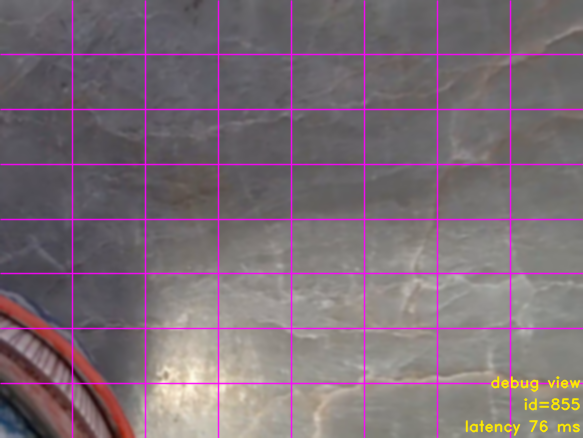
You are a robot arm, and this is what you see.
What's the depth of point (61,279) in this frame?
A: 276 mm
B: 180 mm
B
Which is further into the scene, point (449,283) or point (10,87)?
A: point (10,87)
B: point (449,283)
B
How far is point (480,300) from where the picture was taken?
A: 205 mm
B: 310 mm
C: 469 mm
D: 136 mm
A
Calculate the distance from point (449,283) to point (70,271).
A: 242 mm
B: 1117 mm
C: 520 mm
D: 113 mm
D
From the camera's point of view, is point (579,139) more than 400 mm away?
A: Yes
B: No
B
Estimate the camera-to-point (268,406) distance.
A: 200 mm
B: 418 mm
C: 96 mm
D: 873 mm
A
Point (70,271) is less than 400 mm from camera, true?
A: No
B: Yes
B
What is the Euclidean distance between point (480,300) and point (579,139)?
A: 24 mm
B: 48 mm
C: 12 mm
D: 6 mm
B
